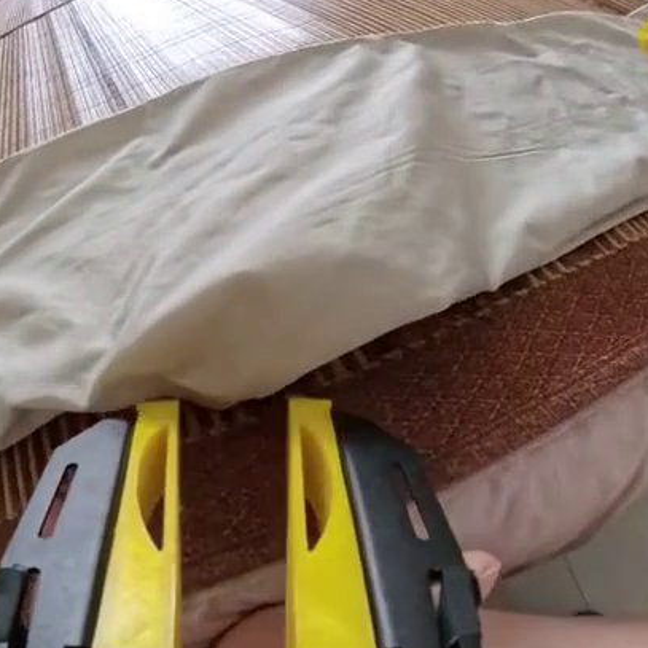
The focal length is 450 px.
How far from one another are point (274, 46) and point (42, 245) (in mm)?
386

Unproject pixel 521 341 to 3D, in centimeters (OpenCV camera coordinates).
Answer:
(11.6, 0.7, 25.7)

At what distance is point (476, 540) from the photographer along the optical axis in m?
0.227

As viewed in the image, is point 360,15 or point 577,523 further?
point 360,15

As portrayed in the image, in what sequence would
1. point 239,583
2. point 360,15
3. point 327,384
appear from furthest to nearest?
1. point 360,15
2. point 327,384
3. point 239,583

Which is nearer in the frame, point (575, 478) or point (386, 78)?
point (575, 478)

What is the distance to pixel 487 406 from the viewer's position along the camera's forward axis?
0.238m

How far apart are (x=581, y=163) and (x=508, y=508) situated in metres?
0.278

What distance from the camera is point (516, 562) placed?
0.246 metres

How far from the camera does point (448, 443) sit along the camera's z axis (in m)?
0.229

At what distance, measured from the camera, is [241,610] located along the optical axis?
199 mm

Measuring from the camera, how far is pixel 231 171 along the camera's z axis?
34.5 cm

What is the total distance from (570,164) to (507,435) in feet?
0.783

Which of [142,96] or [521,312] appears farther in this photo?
[142,96]

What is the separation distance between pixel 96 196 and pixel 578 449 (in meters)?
0.406

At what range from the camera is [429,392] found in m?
0.244

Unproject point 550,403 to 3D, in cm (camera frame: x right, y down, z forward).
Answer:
(12.8, 3.9, 23.8)

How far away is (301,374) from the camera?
231mm

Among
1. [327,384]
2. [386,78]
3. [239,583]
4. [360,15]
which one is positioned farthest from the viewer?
[360,15]

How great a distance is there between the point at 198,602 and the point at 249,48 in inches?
23.49

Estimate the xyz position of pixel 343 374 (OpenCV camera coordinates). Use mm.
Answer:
(11, 28, 252)

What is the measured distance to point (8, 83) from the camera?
0.622m

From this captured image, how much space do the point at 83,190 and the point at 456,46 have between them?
1.375 ft
